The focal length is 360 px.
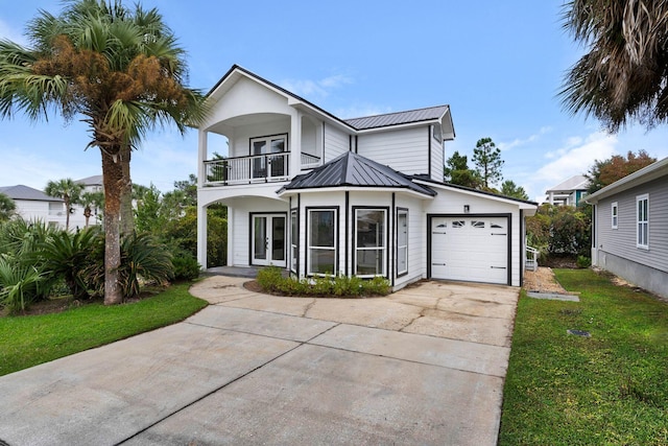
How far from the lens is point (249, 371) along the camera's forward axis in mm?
4598

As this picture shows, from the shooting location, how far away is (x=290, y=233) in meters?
11.5

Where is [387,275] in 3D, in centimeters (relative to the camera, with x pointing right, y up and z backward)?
(151, -147, -1019)

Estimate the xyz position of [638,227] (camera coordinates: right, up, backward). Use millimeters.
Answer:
(9799, -134, -11656)

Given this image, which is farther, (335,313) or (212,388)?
(335,313)

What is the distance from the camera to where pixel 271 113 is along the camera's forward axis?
12914mm

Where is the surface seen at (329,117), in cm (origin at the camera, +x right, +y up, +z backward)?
(-17, 380, -1305)

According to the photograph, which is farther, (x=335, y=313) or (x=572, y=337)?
(x=335, y=313)

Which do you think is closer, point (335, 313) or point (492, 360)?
point (492, 360)

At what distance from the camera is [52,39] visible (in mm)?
7410

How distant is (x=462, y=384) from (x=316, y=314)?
382cm

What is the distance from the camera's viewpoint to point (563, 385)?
4.15 meters

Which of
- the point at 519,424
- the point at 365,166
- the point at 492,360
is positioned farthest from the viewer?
the point at 365,166

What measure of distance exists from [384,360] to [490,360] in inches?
57.8

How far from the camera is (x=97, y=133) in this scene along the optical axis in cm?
826

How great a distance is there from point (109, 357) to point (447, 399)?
4.53 meters

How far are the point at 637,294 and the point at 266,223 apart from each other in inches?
489

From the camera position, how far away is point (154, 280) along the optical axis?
9922 millimetres

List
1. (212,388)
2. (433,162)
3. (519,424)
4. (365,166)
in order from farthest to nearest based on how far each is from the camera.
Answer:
(433,162)
(365,166)
(212,388)
(519,424)

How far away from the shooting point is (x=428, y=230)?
12641 mm

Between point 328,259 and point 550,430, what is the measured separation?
7.39 m

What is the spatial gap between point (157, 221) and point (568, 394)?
15.9 metres

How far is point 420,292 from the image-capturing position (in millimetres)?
10086
